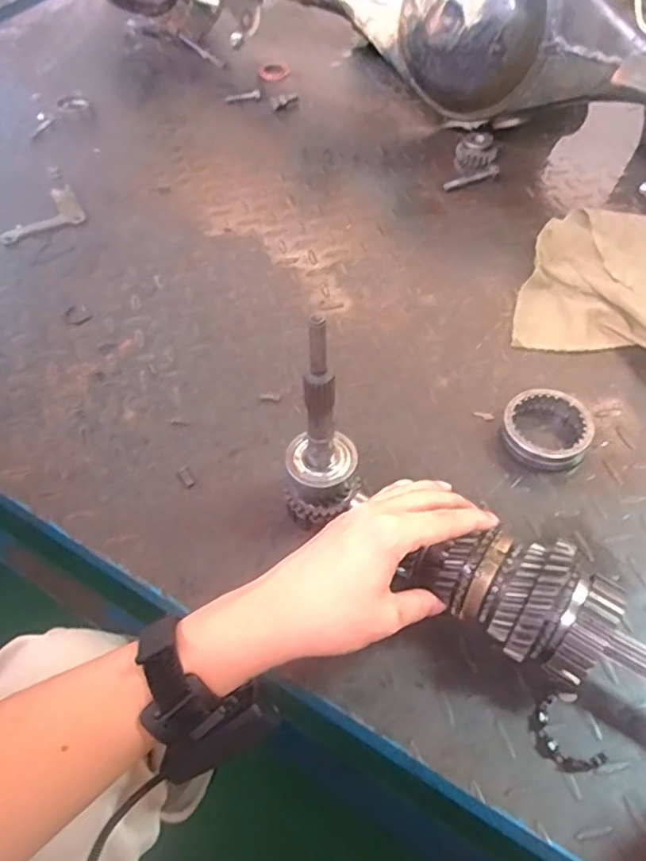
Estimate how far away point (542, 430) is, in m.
0.50
